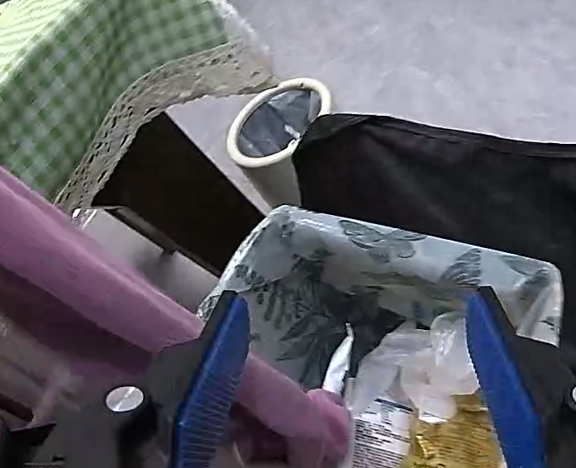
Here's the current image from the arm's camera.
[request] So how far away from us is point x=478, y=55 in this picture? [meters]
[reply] It's 1.147 meters away.
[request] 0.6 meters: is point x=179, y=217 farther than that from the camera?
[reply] no
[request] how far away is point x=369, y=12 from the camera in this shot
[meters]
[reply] Point x=369, y=12 sits about 1.494 meters away.
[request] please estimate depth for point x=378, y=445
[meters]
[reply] I'd say 0.276 meters.
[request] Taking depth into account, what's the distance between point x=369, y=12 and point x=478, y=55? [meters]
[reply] 0.487 meters or so.
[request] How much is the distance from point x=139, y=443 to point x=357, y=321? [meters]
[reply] Close to 0.334 meters.
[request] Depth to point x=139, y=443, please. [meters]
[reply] Estimated at 0.073 meters.
